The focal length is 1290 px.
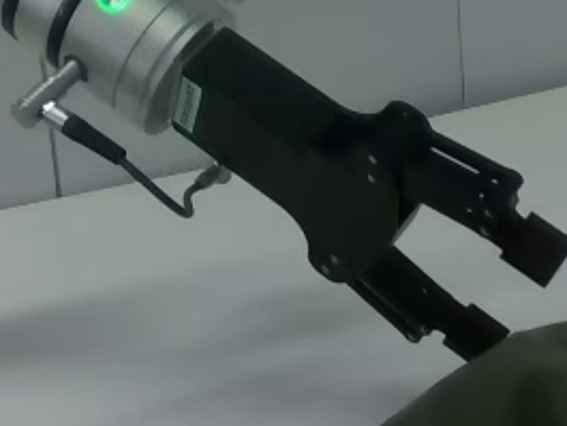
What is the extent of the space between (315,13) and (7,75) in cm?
26.7

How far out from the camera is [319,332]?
63.0 centimetres

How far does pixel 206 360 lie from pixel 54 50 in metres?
0.166

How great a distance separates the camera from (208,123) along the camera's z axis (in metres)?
0.527

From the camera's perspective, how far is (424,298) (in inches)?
20.79

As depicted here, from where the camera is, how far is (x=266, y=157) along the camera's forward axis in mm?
517

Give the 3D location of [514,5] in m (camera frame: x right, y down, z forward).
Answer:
(0.207, -0.186, 1.154)

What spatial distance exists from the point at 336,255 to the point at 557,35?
0.730m

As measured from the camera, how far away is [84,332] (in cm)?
65.8

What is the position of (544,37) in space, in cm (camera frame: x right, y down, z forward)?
(23.8, -16.0, 118.1)

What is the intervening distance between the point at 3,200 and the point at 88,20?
0.423 metres

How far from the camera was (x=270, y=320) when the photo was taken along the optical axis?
0.653m

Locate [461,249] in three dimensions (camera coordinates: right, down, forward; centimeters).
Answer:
(10.0, 2.0, 74.0)

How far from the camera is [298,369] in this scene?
1.926 ft

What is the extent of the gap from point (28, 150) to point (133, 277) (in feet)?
0.745

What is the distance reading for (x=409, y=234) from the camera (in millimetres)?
780

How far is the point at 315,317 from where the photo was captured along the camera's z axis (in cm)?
65.1
